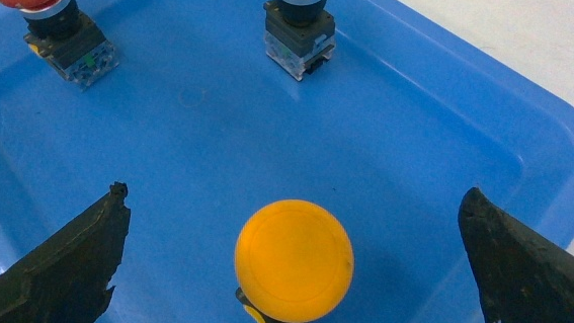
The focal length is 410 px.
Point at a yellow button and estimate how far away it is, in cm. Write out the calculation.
Pixel: (294, 260)
Opposite edges: (257, 212), (325, 315)
Span in pixels = sqrt((325 - 257)^2 + (315 - 212)^2) = 123 px
Actual span: about 3.7 cm
Distance from the camera = focal length * actual span / span in pixels = 410 * 3.7 / 123 = 12.3 cm
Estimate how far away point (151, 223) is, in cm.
21.1
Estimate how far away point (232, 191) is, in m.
0.22
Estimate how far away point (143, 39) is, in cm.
28.4
